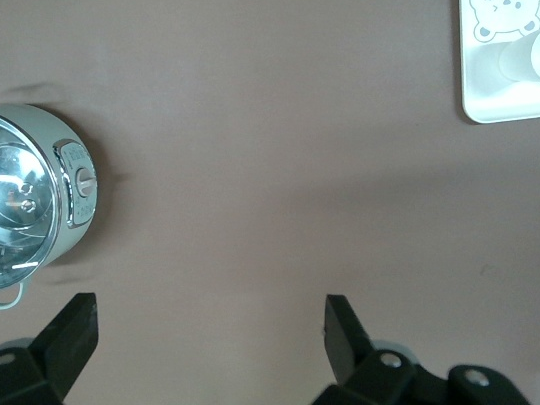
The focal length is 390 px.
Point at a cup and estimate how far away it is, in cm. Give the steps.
Pixel: (526, 57)
Edge pixels: (525, 36), (525, 80)
Apparent size = 80 - 36 = 44 px
Actual size ~ 6.0 cm
Distance = focal length * actual size / apparent size = 390 * 6.0 / 44 = 53.2 cm
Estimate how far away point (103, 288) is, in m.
0.644
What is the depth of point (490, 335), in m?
0.626
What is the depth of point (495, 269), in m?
0.610
